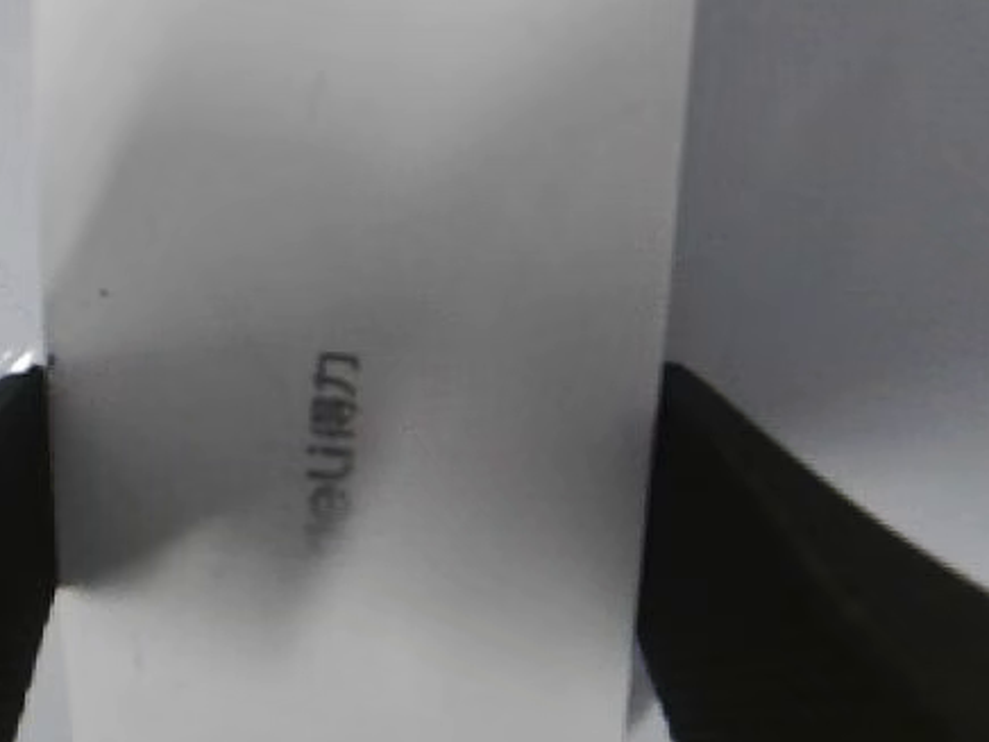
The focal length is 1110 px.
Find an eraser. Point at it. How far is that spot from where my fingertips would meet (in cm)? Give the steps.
Where the fingertips would meet: pixel (339, 444), depth: about 12.1 cm
Eraser: pixel (357, 230), depth: about 10.4 cm
Ahead = object depth - fingertip depth = 10.4 - 12.1 = -1.7 cm
Right of the fingertips: about 0.2 cm
Down from the fingertips: about -2.4 cm
Total distance = sqrt(ahead^2 + right^2 + down^2) = sqrt((-1.7)^2 + 0.2^2 + (-2.4)^2) = 2.9 cm
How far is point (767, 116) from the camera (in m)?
0.122
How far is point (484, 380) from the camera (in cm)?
10.6
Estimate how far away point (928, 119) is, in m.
0.115
